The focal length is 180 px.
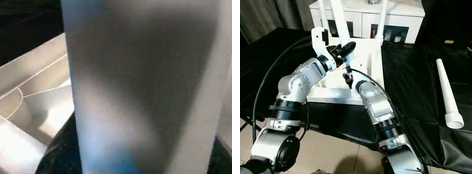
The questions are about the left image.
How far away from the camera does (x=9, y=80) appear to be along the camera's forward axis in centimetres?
25.5

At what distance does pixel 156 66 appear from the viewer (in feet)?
0.161

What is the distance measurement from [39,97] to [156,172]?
214 millimetres

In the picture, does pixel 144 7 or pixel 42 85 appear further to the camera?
pixel 42 85

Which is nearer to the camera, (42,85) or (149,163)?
(149,163)

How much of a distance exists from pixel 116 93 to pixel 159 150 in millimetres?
25

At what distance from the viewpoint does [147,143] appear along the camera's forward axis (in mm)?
57

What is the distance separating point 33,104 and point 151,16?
22.6 cm

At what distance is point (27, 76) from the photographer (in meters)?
0.274

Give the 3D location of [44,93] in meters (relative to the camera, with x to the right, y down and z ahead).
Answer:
(-0.098, 0.009, 0.243)

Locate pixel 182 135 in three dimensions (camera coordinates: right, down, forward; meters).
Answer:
(0.021, 0.016, 0.056)

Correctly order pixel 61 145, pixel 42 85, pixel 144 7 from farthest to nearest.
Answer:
pixel 42 85 > pixel 61 145 > pixel 144 7

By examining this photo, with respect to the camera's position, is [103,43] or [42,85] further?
[42,85]

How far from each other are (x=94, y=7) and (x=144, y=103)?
30 millimetres

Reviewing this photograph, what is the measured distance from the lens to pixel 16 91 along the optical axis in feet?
0.812

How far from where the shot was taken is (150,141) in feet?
0.188

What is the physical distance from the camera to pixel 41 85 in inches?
10.70

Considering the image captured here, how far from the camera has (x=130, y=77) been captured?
50 mm

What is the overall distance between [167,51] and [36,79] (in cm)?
26.1

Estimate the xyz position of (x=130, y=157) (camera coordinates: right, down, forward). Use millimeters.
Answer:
(5, 24, 60)

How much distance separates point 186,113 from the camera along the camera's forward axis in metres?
0.054

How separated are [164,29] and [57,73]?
27.0cm

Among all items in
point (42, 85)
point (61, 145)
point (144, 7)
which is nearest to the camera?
point (144, 7)
